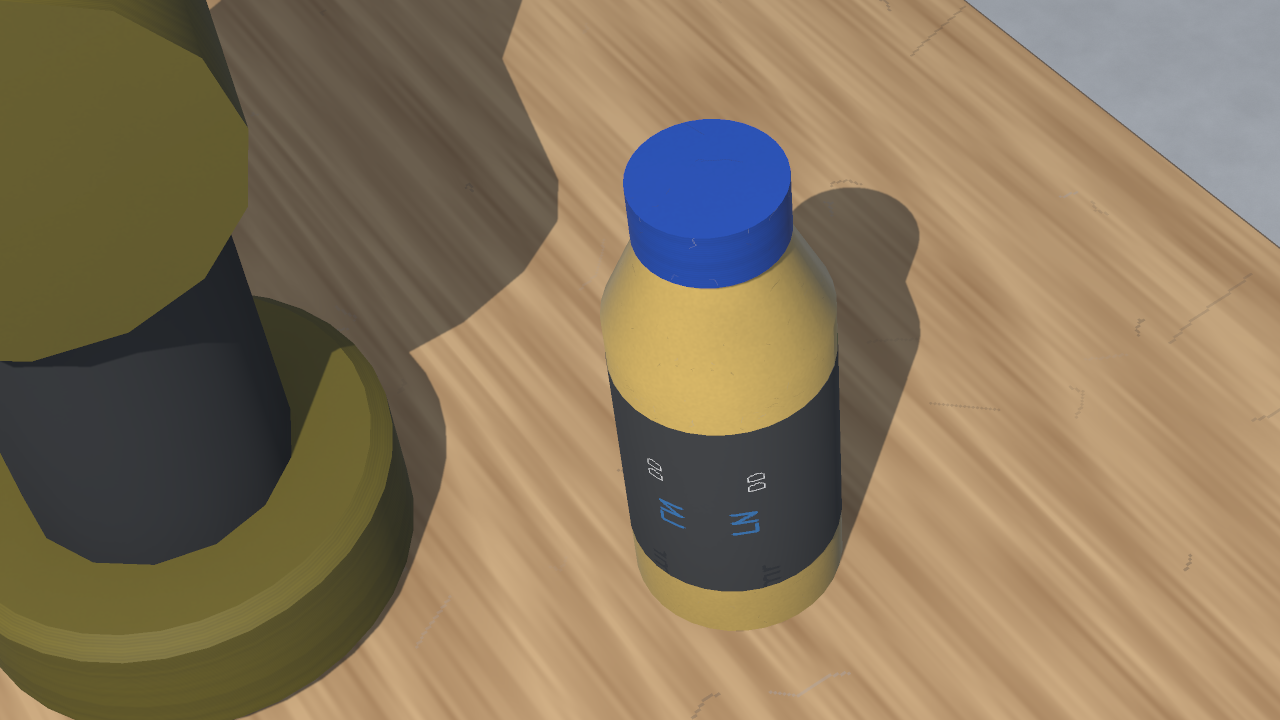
- camera depth of the point at column 380, row 90: 57.0 cm
- distance between the point at column 380, row 90 and the bottle at column 724, row 380: 21.4 cm
- sensor-to-bottle at column 724, row 380 distance: 38.9 cm
